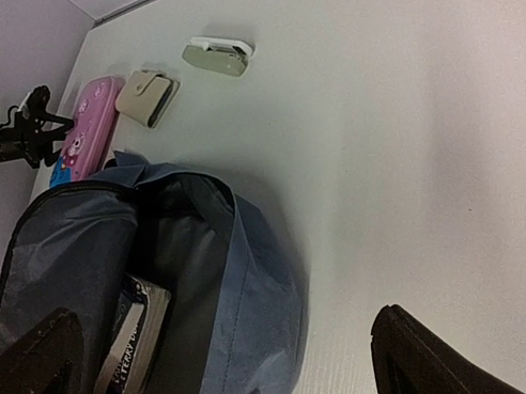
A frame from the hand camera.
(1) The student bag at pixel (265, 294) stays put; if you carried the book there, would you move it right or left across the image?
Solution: right
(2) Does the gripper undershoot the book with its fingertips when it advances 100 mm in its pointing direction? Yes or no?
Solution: Yes
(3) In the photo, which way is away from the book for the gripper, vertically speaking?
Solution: up
